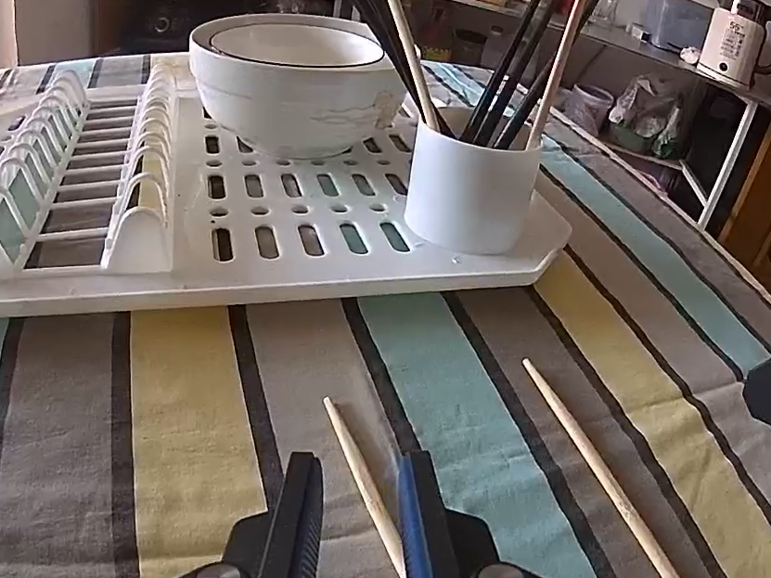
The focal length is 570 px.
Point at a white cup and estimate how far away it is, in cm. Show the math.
Location: (467, 202)
Edge pixels: (409, 177), (531, 197)
Apparent size = √((531 − 409)² + (197 − 177)²) = 124 px
Physical size ≈ 6.5 cm
Depth = focal length × physical size ÷ apparent size = 570 × 6.5 ÷ 124 = 29.9 cm
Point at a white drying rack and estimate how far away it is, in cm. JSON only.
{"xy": [70, 198], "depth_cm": 30.0}
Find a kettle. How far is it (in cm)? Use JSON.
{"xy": [740, 18], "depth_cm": 98.0}
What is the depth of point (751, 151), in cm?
125.6
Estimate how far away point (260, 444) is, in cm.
20.0
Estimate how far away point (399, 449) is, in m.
0.207
